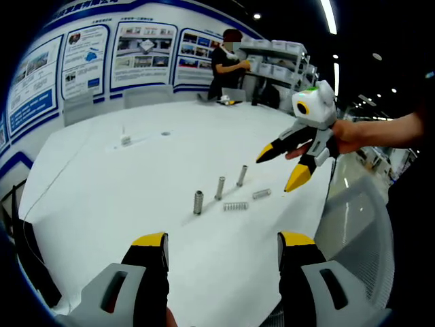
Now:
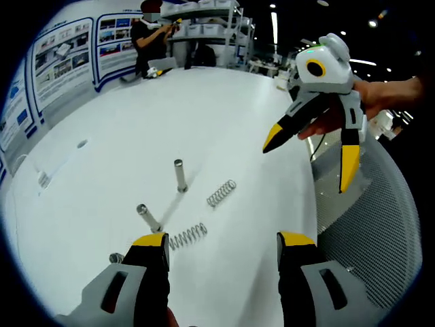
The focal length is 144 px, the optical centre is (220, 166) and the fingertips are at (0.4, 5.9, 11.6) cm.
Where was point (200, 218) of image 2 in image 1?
[246, 201]
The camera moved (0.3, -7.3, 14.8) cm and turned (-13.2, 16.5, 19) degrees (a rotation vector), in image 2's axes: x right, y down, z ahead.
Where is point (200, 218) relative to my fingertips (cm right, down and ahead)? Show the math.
Same point in image 1: (246, 201)
Lens distortion: small
Without the rotation = (246, 201) rotated by (13.2, -16.5, -19) degrees = (209, 164)
Disparity in y = 164 - 218 = -54 px
Pixels from centre = 164 - 166 = -2 px
Depth = (focal length * move down - pixels from centre * move ahead) / disparity = (144 * (-7.3) - (-2) * 14.8) / (-54) = (-1051.2 - (-29.6)) / (-54) = -1021.6 / (-54) = 18.9 cm
Right of the camera ≈ -2.8 cm
Down from the camera ≈ 7.1 cm
Offset = (right, down, depth) - fingertips = (-2.8, 7.1, 18.9) - (0.4, 5.9, 11.6) = (-3.2, 1.2, 7.3) cm
Between the fingers? no
